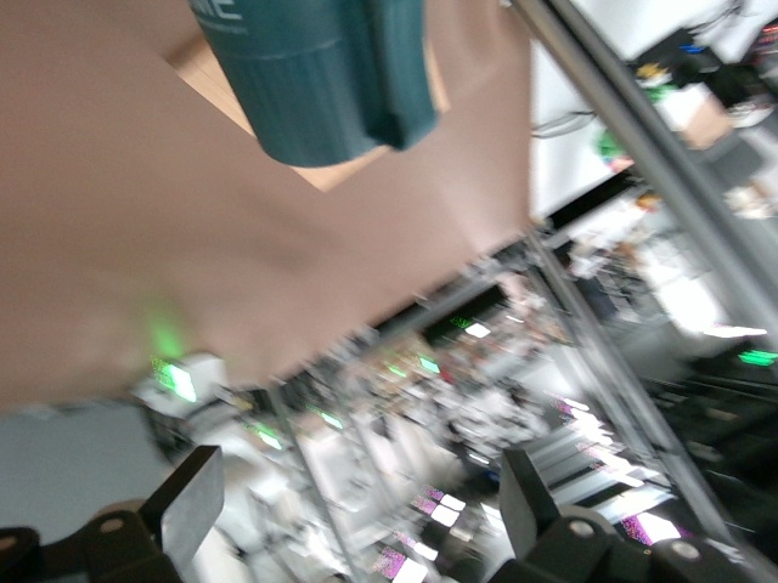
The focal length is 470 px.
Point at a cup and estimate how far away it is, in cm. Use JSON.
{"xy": [317, 73], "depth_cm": 17.6}
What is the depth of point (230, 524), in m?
1.06
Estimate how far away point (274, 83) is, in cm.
18.2
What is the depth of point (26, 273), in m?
0.60
